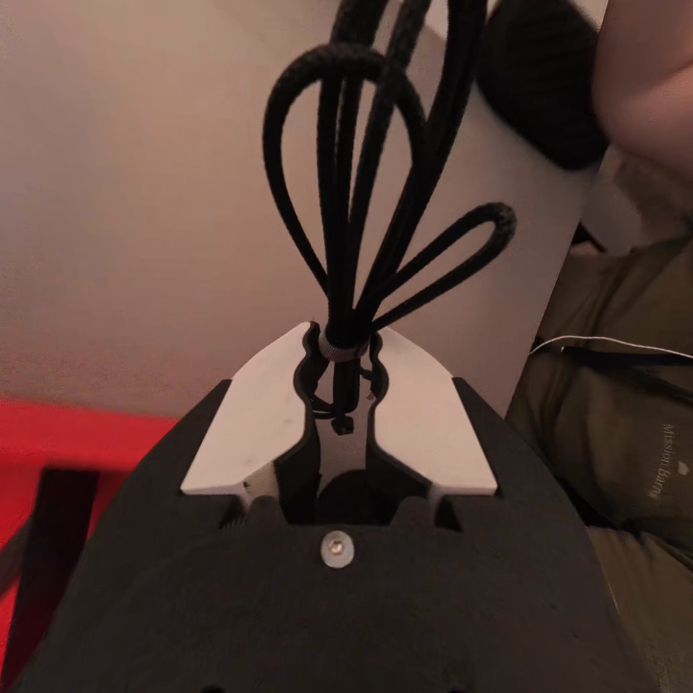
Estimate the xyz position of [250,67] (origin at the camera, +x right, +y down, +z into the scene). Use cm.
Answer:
(-8.0, -23.3, 24.3)

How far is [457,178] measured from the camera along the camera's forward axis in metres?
0.299

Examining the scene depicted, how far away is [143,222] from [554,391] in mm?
475

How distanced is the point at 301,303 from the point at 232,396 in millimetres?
194

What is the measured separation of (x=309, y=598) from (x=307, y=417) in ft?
0.133

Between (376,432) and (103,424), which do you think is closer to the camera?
(376,432)

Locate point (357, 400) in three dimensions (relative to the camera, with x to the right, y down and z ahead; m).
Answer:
(0.006, 0.028, 0.151)

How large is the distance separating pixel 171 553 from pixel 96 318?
254mm

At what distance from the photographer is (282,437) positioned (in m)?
0.074

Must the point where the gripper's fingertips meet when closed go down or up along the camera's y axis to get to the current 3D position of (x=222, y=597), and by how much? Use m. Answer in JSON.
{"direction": "down", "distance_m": 0.048}

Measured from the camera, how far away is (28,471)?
229 millimetres

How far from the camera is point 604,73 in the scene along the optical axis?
28.2 centimetres

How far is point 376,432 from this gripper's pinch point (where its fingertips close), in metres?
0.076

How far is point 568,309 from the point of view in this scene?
380 millimetres

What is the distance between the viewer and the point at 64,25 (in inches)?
8.28

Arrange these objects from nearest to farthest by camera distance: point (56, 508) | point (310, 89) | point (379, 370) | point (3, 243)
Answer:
1. point (379, 370)
2. point (56, 508)
3. point (3, 243)
4. point (310, 89)

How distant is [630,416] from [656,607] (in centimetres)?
16.3

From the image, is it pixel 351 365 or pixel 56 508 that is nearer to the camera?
pixel 351 365

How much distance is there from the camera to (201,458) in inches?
2.72

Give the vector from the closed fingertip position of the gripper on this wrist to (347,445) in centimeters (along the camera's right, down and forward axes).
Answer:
(0.1, 11.2, 15.6)

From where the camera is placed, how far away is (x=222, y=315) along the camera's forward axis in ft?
0.842

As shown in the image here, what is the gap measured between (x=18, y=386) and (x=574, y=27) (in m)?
0.600

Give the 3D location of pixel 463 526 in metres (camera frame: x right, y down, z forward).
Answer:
(0.023, 0.035, 0.056)

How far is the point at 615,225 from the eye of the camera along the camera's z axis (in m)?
0.502

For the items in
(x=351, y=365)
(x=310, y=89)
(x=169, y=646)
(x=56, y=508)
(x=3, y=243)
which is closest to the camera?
(x=169, y=646)

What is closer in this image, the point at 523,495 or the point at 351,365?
the point at 523,495

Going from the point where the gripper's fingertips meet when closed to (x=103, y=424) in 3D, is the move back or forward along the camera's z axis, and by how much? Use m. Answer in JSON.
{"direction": "forward", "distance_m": 0.064}
